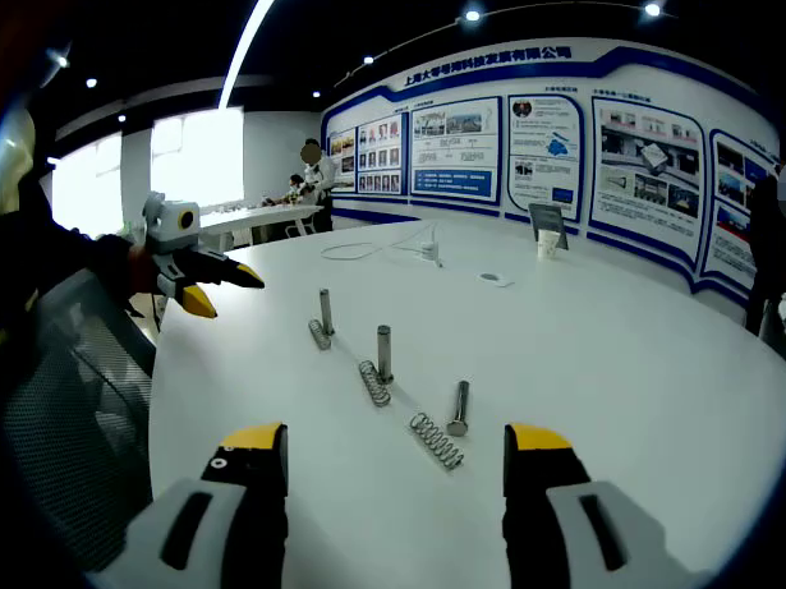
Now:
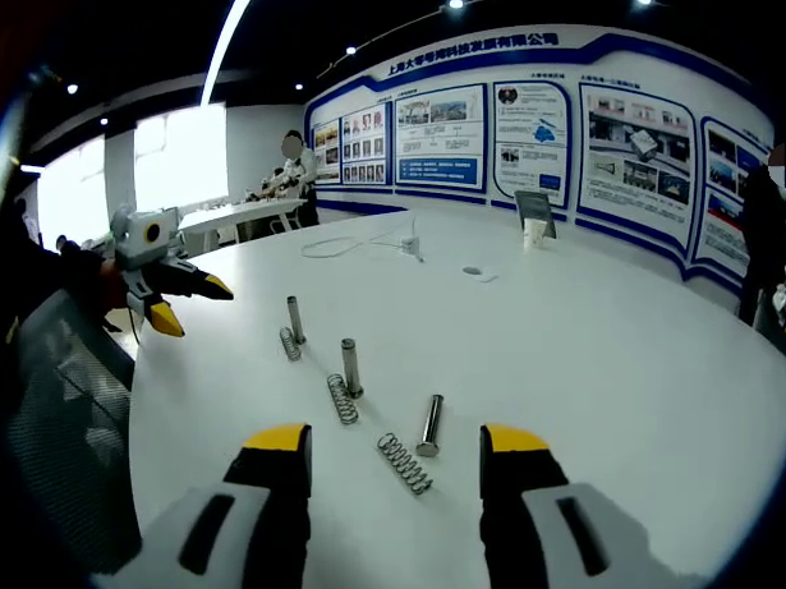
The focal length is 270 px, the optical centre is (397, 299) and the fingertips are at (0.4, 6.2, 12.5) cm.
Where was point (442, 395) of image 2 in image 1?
[468, 382]
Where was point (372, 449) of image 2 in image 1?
[404, 428]
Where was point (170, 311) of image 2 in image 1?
[203, 293]
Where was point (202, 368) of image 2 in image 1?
[229, 355]
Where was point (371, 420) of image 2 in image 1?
[402, 403]
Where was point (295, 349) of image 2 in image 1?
[326, 339]
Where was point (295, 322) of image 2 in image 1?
[326, 315]
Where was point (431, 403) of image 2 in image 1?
[458, 388]
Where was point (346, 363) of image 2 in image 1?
[380, 349]
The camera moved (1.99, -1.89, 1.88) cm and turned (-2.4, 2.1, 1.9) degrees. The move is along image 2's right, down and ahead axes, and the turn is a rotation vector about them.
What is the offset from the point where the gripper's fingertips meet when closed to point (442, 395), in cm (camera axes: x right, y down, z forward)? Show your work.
Match in image 1: (468, 382)
Lens distortion: small
Without the rotation = (468, 382) rotated by (2.4, -2.1, -1.9) degrees = (459, 367)
Disparity in y = 367 - 395 = -28 px
Pixels from centre = 367 - 299 = 68 px
Depth = (focal length * move down - pixels from centre * move ahead) / disparity = (270 * (-1.89) - 68 * 1.88) / (-28) = (-510.3 - 127.84) / (-28) = -638.14 / (-28) = 22.8 cm
Right of the camera: about 4.0 cm
Down from the camera: about 8.6 cm
From the fingertips = (right, down, depth) - fingertips = (4.0, 8.6, 22.8) - (0.4, 6.2, 12.5) = (3.6, 2.4, 10.3) cm
Between the fingers? no
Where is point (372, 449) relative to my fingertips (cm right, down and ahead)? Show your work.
Match in image 1: (404, 428)
Lens distortion: too large to triangulate
Depth by eye: about 18.3 cm
Right of the camera: about -1.9 cm
Down from the camera: about 11.4 cm
From the fingertips = (right, down, depth) - fingertips = (-1.9, 11.4, 18.3) - (0.4, 6.2, 12.5) = (-2.3, 5.2, 5.8) cm
Between the fingers? no
